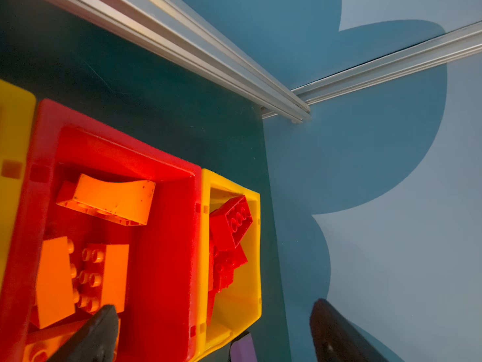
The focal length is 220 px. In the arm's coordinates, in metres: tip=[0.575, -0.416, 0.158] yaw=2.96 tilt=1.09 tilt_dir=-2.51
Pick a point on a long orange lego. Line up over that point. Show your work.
Long orange lego: at (104, 275)
Where the gripper would land: (90, 286)
Offset right in the picture ≈ 0.005 m
Offset up in the picture ≈ 0.007 m
Picture right, in the arm's axes = (cos(yaw), sin(yaw)) = (cos(2.96), sin(2.96)) = (-0.984, 0.181)
Picture up, in the arm's axes = (-sin(yaw), cos(yaw)) = (-0.181, -0.984)
Move = offset right × picture right + offset up × picture up = 0.005 × (-0.984, 0.181) + 0.007 × (-0.181, -0.984) = (-0.006, -0.006) m
Target = tip + move = (0.575, -0.416) + (-0.006, -0.006) = (0.569, -0.422) m
Distance to move = √((-0.006)² + (-0.006)²) = 0.008 m
Already lined up (within 0.02 m)? 0.008 < 0.02, so yes
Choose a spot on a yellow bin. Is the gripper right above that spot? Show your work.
Yellow bin: at (237, 311)
Where the gripper would land: (90, 286)
Offset right in the picture ≈ 0.169 m
Offset up in the picture ≈ -0.048 m
Picture right, in the arm's axes = (cos(yaw), sin(yaw)) = (cos(2.96), sin(2.96)) = (-0.984, 0.181)
Picture up, in the arm's axes = (-sin(yaw), cos(yaw)) = (-0.181, -0.984)
Move = offset right × picture right + offset up × picture up = 0.169 × (-0.984, 0.181) + (-0.048) × (-0.181, -0.984) = (-0.158, 0.078) m
Target = tip + move = (0.575, -0.416) + (-0.158, 0.078) = (0.417, -0.338) m
Distance to move = √((-0.158)² + 0.078²) = 0.176 m
Lined up (within 0.02 m)? 0.176 ≥ 0.02, so no
